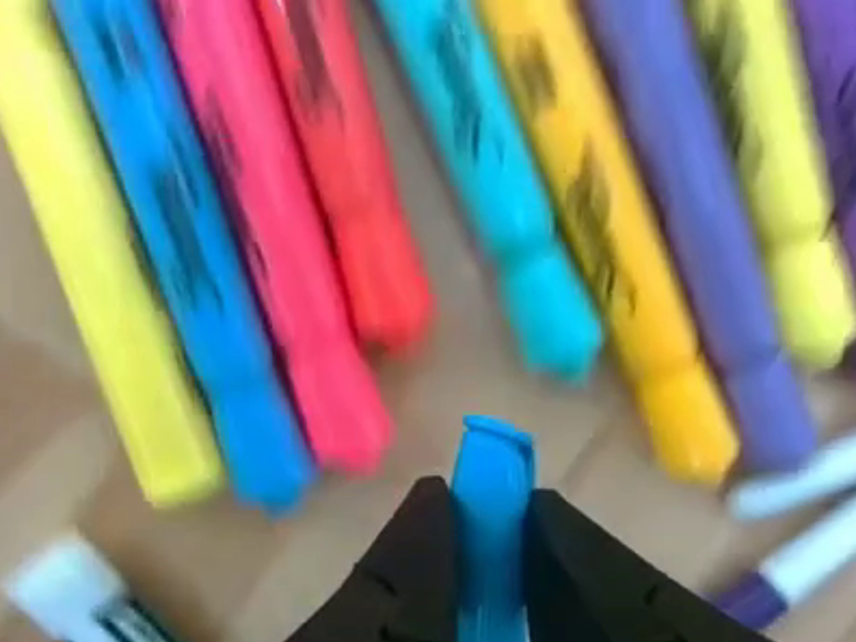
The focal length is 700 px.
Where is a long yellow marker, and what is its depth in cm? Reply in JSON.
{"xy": [22, 61], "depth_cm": 12.8}
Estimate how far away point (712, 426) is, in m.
0.159
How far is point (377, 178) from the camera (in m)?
0.144
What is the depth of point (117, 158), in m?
0.137
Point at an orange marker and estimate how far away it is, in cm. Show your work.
Position in the image: (333, 61)
Edges: (312, 179), (388, 155)
Span in the image = √((388 - 312)² + (179 - 155)²) = 80 px
Real span ≈ 1.6 cm
Depth = focal length × real span / span in the image = 700 × 1.6 / 80 = 14.0 cm
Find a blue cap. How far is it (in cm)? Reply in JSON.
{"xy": [493, 474], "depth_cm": 9.8}
